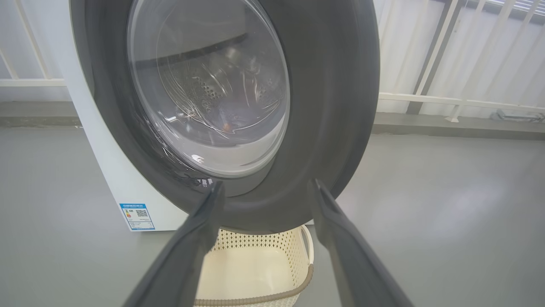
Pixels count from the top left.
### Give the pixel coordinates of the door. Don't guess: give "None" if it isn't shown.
331,107

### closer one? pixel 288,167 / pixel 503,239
Pixel 288,167.

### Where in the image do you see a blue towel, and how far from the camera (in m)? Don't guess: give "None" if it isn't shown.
None

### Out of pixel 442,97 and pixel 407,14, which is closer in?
Pixel 407,14.

